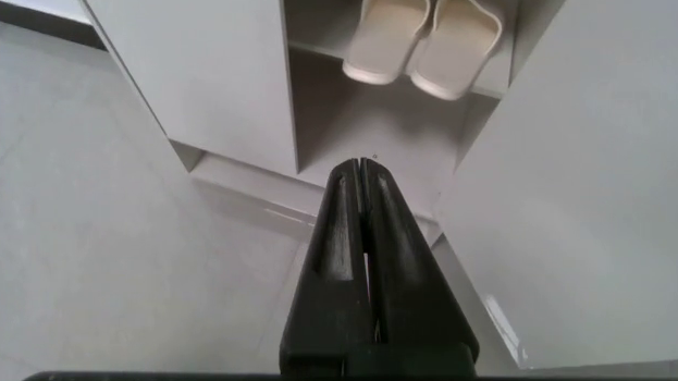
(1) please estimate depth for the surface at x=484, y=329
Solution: 67.2 centimeters
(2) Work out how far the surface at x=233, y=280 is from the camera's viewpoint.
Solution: 72.4 centimeters
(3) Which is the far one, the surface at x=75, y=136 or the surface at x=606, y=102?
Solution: the surface at x=75, y=136
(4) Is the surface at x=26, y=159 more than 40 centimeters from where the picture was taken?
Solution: yes
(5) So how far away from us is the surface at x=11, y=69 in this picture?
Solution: 99.2 centimeters
